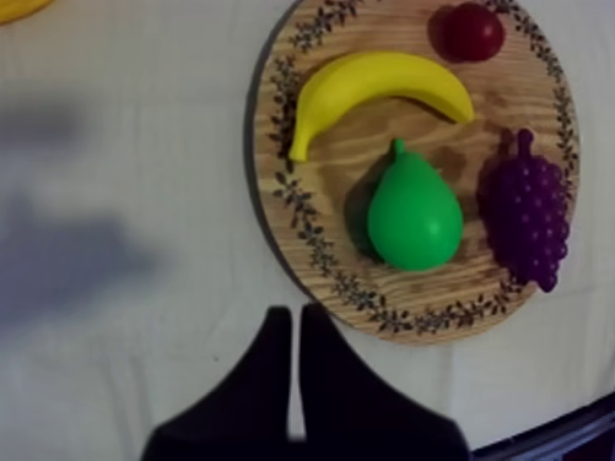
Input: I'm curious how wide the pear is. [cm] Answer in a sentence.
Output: From the image, the width of the pear is estimated at 7.0 centimetres.
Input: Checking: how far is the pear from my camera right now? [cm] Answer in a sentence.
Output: The pear sits 31.7 centimetres from the camera.
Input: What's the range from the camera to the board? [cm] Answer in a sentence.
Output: The range from the camera to the board is 34.5 centimetres.
